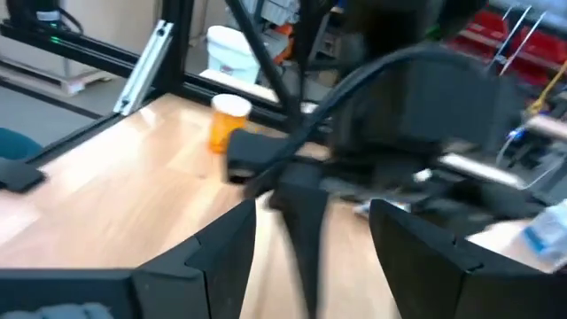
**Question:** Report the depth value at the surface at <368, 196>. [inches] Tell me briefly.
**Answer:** 6.7 inches.

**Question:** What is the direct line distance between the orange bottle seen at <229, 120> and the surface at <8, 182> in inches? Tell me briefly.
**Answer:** Straight line: 8.1 inches.

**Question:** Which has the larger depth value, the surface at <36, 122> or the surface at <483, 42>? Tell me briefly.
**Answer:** The surface at <483, 42> is further away.

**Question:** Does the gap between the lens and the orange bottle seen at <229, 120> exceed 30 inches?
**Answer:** no

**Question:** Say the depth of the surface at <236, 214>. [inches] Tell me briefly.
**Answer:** It's roughly 3.5 inches from the lens.

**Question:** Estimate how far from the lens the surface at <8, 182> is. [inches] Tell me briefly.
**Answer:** The camera is 9.1 inches from the surface at <8, 182>.

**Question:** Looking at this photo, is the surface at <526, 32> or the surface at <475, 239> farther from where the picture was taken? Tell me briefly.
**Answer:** My answer is the surface at <526, 32>.

